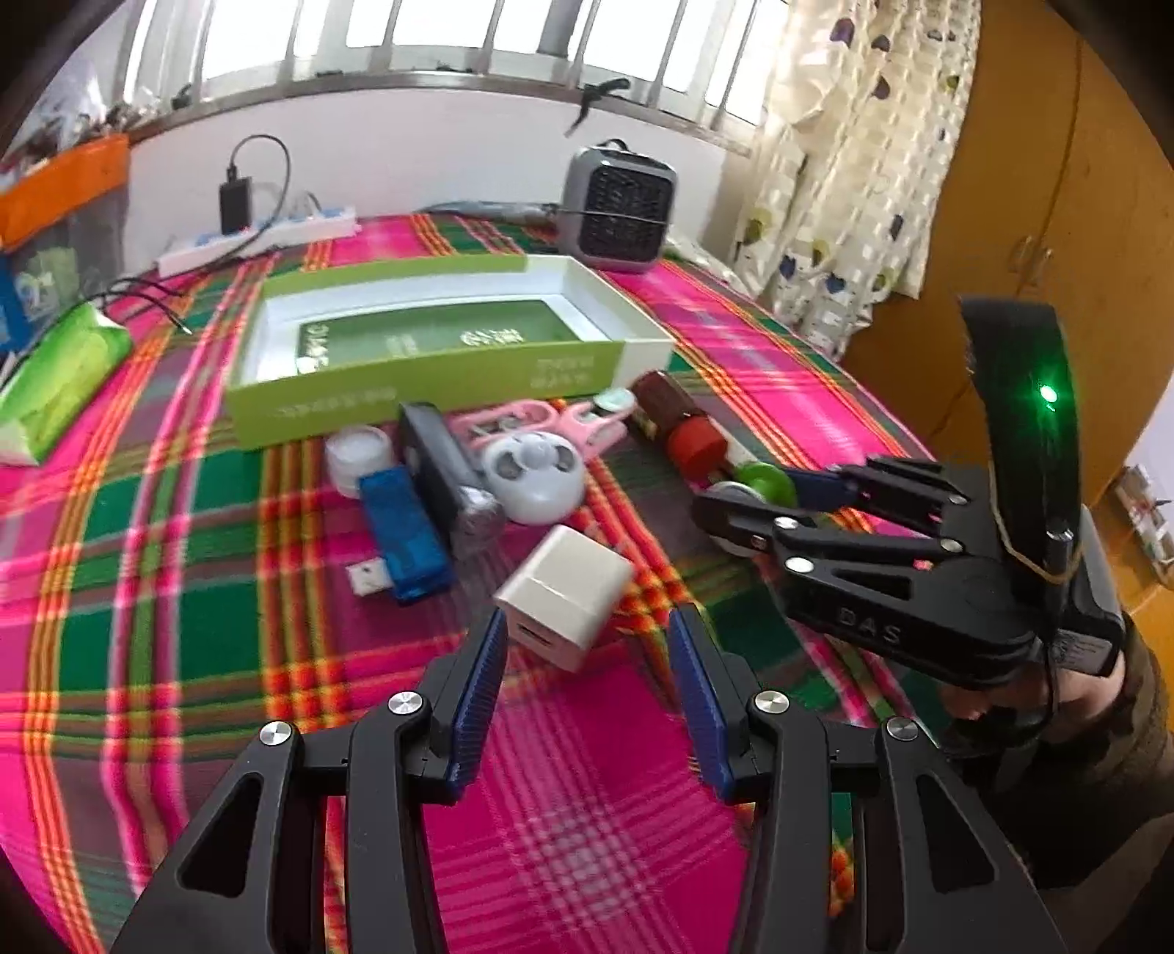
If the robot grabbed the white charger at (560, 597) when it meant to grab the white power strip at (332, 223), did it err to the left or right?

right

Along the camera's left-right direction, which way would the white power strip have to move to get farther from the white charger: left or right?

left

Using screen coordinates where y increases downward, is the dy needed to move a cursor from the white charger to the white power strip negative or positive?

negative

